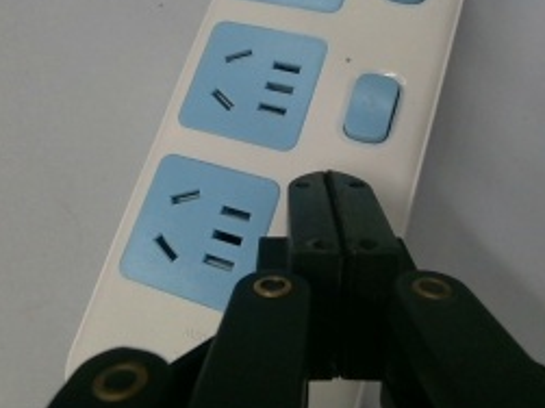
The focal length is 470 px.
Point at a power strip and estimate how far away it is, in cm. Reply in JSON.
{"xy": [307, 87], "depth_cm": 12.4}
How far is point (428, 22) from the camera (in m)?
0.124
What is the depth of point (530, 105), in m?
0.142
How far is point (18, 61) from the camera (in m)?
0.183
